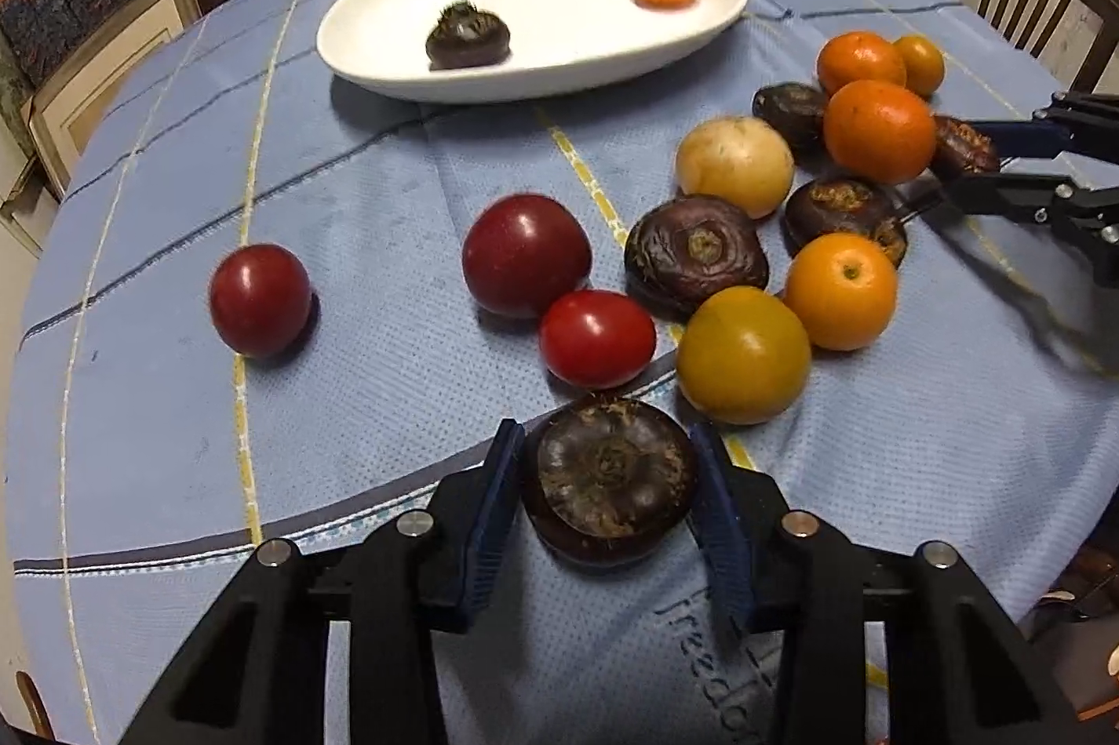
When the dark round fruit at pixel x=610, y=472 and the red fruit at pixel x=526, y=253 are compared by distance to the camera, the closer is the dark round fruit.
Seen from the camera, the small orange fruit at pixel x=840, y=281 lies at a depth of 120 mm.
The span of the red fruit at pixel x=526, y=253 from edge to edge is 36 mm.
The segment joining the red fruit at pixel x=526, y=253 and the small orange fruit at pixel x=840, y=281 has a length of 86 mm.
